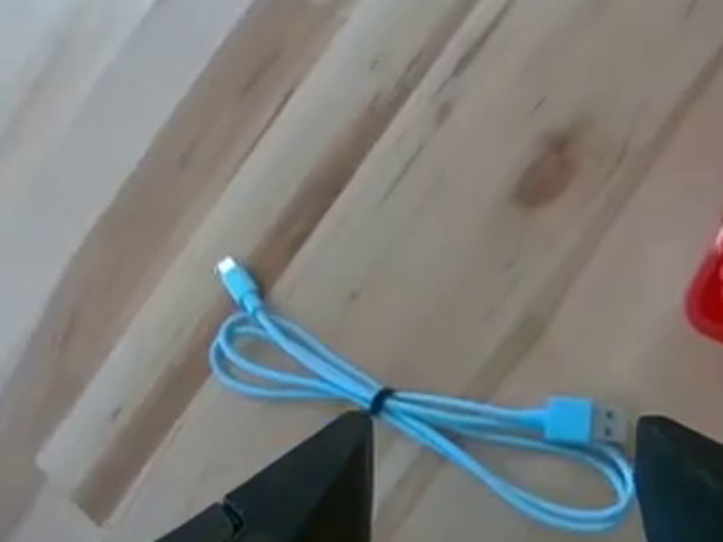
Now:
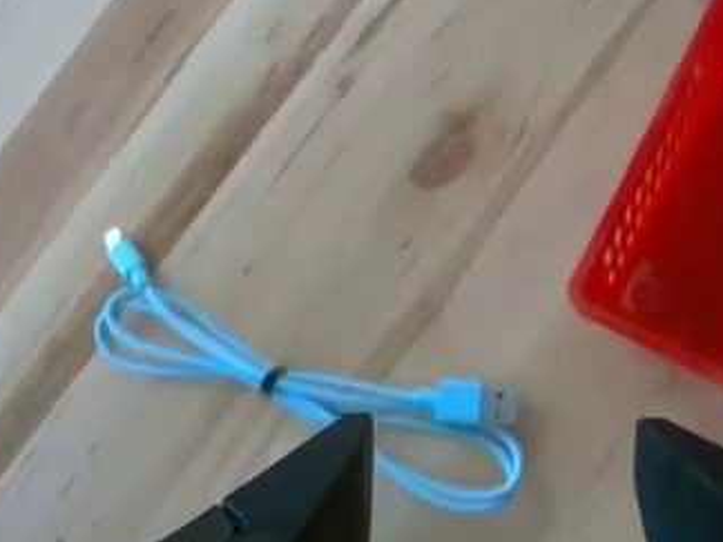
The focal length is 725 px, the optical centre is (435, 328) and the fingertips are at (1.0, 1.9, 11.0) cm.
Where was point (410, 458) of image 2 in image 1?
[519, 477]
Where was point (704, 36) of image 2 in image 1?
out of view
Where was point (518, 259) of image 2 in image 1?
[625, 277]
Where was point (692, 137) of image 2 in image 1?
out of view
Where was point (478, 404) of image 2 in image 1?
[588, 423]
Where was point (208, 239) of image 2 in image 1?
[316, 265]
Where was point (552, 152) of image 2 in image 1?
[657, 169]
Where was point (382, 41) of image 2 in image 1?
[479, 68]
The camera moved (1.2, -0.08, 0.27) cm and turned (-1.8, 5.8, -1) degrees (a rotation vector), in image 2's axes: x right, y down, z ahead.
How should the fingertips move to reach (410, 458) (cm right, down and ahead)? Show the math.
In image 1: (519, 477)
Lens distortion: small
Without the rotation = (519, 477) rotated by (1.8, -5.8, 1) degrees = (443, 453)
Disparity in x = 443 - 410 = 33 px
Pixels from centre = 443 - 435 = 8 px
Depth = (focal length · move right - pixels from centre · move ahead) / disparity = (725 · 1.2 - 8 · 0.27) / 33 = (870 - 2.16) / 33 = 867.84 / 33 = 26.3 cm
Right of the camera = (x - centre x) · depth / focal length = (410 - 435) · 26.3 / 725 = -0.9 cm
Down from the camera = (y - centre y) · depth / focal length = (458 - 328) · 26.3 / 725 = 4.7 cm
From the fingertips = (right, down, depth) - fingertips = (-0.9, 4.7, 26.3) - (1.0, 1.9, 11.0) = (-1.9, 2.8, 15.3) cm
Between the fingers? no
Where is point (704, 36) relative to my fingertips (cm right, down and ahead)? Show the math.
In image 1: out of view, so can't triangulate
Depth by eye ≈ 20.9 cm
Right of the camera = (x - centre x) · depth / focal length = (704 - 435) · 20.9 / 725 = 7.8 cm
Down from the camera = (y - centre y) · depth / focal length = (36 - 328) · 20.9 / 725 = -8.4 cm
From the fingertips = (right, down, depth) - fingertips = (7.8, -8.4, 20.9) - (1.0, 1.9, 11.0) = (6.8, -10.3, 9.9) cm
Between the fingers? no
